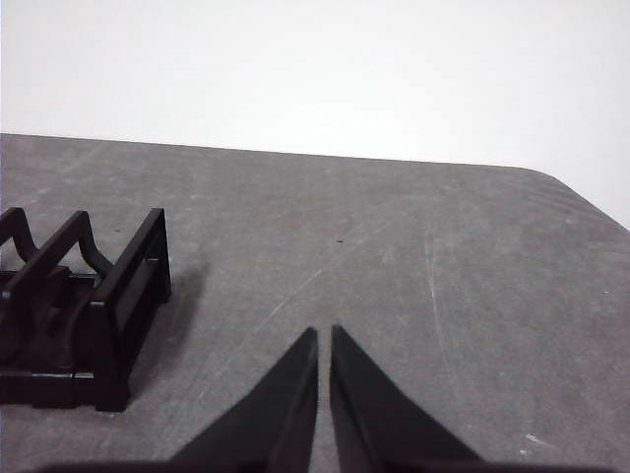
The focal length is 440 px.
the spot at pixel [314, 364] vs the spot at pixel [138, 380] farther	the spot at pixel [138, 380]
depth reading for the spot at pixel [42, 457]	0.232 meters
camera range to the spot at pixel [403, 425]	0.074 meters
measured distance the spot at pixel [42, 457] to the spot at pixel [138, 380]	0.064 meters
distance from the spot at pixel [248, 192] to the spot at pixel [403, 425]	0.513 meters
Euclidean distance the spot at pixel [36, 225] to the spot at pixel [412, 80]	0.539 meters
depth reading for the spot at pixel [248, 192]	0.568 meters
